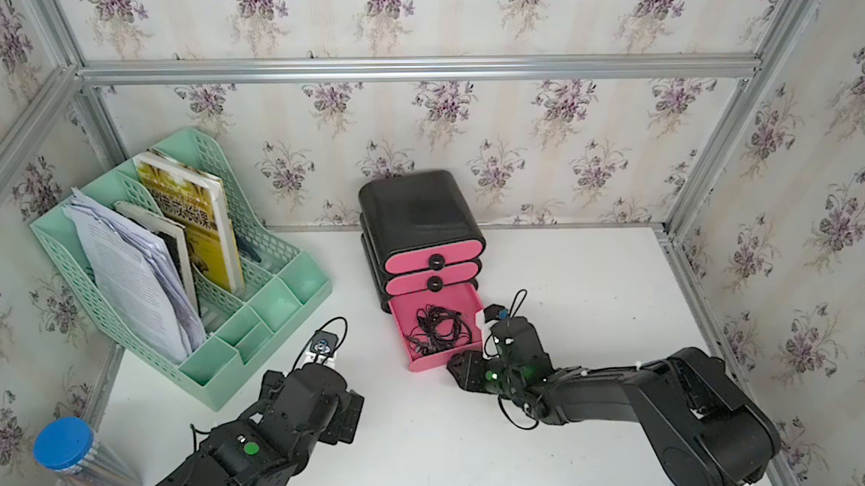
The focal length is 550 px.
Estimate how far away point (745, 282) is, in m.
1.06
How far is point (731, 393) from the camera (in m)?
0.53
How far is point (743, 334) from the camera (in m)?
1.06
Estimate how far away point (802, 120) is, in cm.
90.8
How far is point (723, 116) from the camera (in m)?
1.05
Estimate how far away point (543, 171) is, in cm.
117.2
